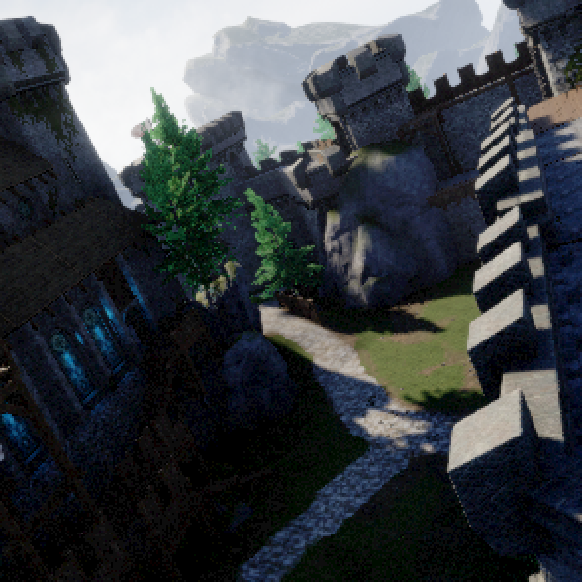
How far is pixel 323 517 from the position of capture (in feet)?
91.6

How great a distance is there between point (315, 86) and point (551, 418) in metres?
45.7

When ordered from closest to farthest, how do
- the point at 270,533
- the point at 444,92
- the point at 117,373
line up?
the point at 270,533 → the point at 117,373 → the point at 444,92

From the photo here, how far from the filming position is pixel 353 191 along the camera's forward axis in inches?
2068

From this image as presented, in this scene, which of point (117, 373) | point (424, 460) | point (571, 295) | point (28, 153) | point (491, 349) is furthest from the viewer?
point (28, 153)

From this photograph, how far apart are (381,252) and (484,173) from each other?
2474 cm

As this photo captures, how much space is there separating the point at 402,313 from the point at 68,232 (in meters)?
24.7

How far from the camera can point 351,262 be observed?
172 ft

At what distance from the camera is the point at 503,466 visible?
1040 centimetres

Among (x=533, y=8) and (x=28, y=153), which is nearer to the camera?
(x=28, y=153)

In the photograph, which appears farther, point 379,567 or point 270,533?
point 270,533

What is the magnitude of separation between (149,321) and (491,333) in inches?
1042

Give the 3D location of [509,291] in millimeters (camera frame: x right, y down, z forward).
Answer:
(5096, 68, 16625)

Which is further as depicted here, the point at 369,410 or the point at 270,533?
the point at 369,410

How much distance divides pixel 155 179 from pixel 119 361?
1085 centimetres

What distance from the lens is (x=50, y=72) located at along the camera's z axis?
3934cm

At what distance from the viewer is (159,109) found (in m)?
41.5

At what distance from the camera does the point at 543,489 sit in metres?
10.3

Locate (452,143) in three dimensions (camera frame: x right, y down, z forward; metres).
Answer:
(12.40, -11.78, 55.31)

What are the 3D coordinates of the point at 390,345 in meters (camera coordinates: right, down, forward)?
(6.25, 3.68, 43.86)

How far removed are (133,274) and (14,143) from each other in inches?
431

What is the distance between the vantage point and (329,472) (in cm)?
3218

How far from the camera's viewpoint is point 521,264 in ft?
53.5
